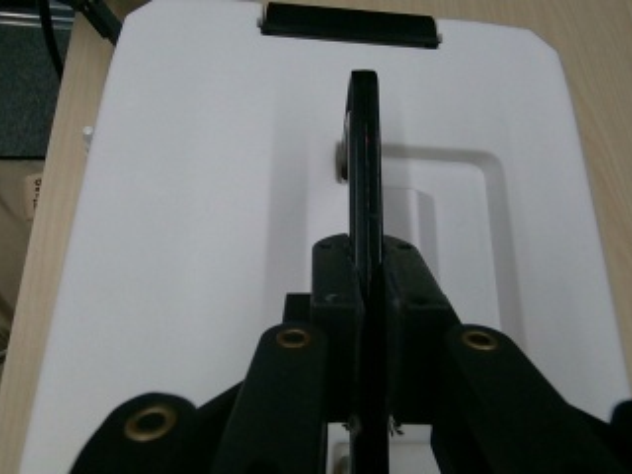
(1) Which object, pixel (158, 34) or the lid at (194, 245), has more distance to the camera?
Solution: pixel (158, 34)
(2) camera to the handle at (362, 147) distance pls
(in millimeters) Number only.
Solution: 117
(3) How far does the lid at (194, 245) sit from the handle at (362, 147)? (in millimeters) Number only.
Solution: 81
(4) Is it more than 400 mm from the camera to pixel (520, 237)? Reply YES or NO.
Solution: NO
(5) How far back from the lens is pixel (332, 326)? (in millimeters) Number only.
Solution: 77
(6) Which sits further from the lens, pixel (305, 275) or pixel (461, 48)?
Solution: pixel (461, 48)
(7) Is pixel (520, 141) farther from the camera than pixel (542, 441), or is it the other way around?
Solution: pixel (520, 141)
